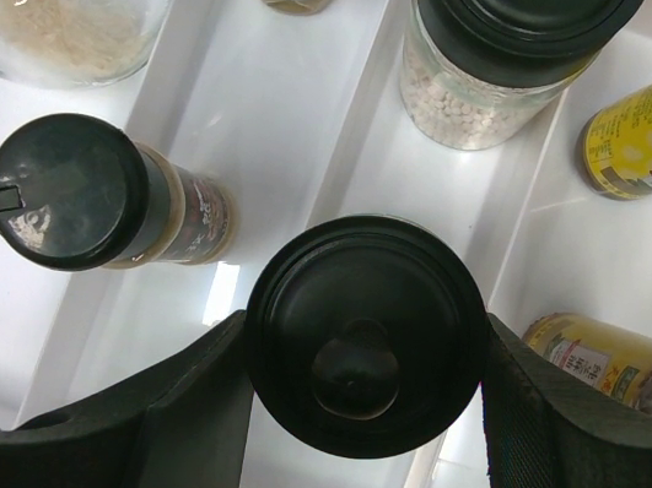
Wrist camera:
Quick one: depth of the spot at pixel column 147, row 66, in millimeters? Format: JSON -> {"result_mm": 227}
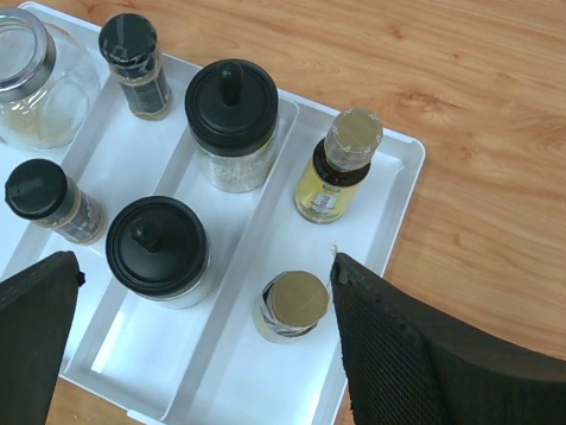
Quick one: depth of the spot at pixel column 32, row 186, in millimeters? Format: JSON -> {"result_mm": 313}
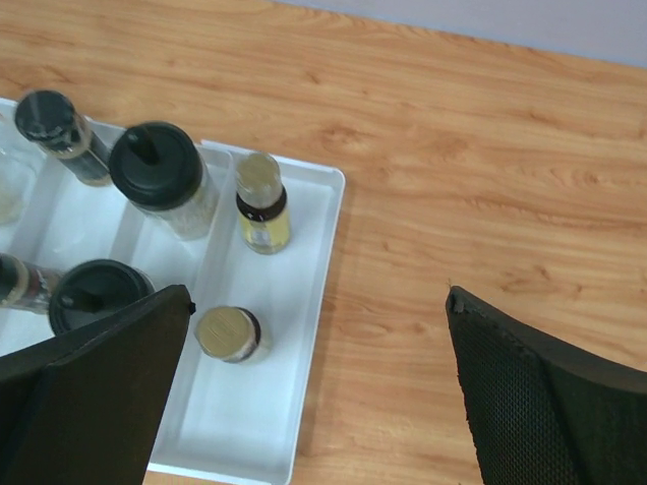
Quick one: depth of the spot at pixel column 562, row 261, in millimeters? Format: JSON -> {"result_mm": 435}
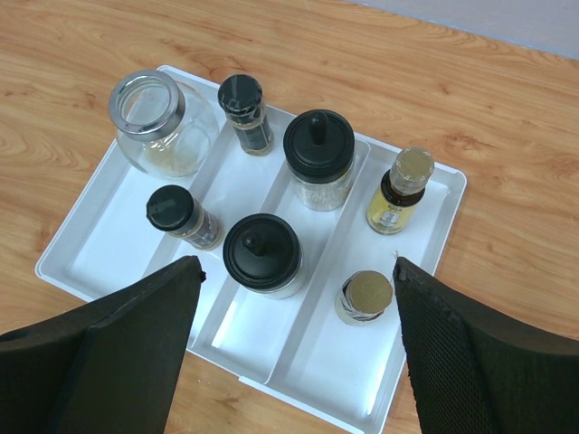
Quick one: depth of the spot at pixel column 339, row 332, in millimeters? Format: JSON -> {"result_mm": 396}
